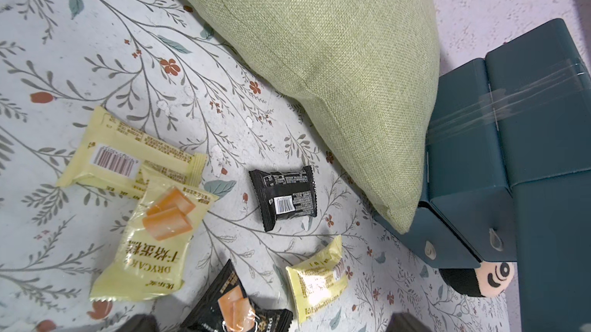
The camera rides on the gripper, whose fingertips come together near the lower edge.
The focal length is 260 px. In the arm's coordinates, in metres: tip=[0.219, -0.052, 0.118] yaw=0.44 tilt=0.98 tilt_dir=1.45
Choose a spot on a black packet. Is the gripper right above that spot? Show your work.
Black packet: pixel (285, 190)
Going straight down, the gripper lands at: (176, 300)
Offset right in the picture ~ 0.086 m
Offset up in the picture ~ 0.087 m
Picture right, in the arm's axes = (cos(yaw), sin(yaw)) = (cos(0.44), sin(0.44)) = (0.905, 0.426)
Picture up, in the arm's axes = (-sin(yaw), cos(yaw)) = (-0.426, 0.905)
Move = offset right * picture right + offset up * picture up = 0.086 * (0.905, 0.426) + 0.087 * (-0.426, 0.905) = (0.041, 0.115) m
New position = tip + move = (0.219, -0.052) + (0.041, 0.115) = (0.260, 0.063) m
Length of the move = sqrt(0.041**2 + 0.115**2) = 0.122 m
Lined up (within 0.02 m)? 0.122 >= 0.02, so no
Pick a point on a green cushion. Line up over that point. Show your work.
Green cushion: pixel (326, 22)
Going straight down, the gripper lands at: (176, 300)
Offset right in the picture ~ 0.059 m
Offset up in the picture ~ 0.188 m
Picture right, in the arm's axes = (cos(yaw), sin(yaw)) = (cos(0.44), sin(0.44)) = (0.905, 0.426)
Picture up, in the arm's axes = (-sin(yaw), cos(yaw)) = (-0.426, 0.905)
Move = offset right * picture right + offset up * picture up = 0.059 * (0.905, 0.426) + 0.188 * (-0.426, 0.905) = (-0.027, 0.195) m
New position = tip + move = (0.219, -0.052) + (-0.027, 0.195) = (0.192, 0.143) m
Length of the move = sqrt((-0.027)**2 + 0.195**2) = 0.197 m
Lined up before moving (within 0.02 m)? 0.197 >= 0.02, so no
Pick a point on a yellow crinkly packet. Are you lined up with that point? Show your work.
Yellow crinkly packet: pixel (144, 272)
Going straight down, the gripper lands at: (176, 300)
Offset right in the picture ~ -0.028 m
Offset up in the picture ~ 0.019 m
Picture right, in the arm's axes = (cos(yaw), sin(yaw)) = (cos(0.44), sin(0.44)) = (0.905, 0.426)
Picture up, in the arm's axes = (-sin(yaw), cos(yaw)) = (-0.426, 0.905)
Move = offset right * picture right + offset up * picture up = -0.028 * (0.905, 0.426) + 0.019 * (-0.426, 0.905) = (-0.033, 0.005) m
New position = tip + move = (0.219, -0.052) + (-0.033, 0.005) = (0.186, -0.047) m
Length of the move = sqrt((-0.033)**2 + 0.005**2) = 0.033 m
Lined up (within 0.02 m)? 0.033 >= 0.02, so no
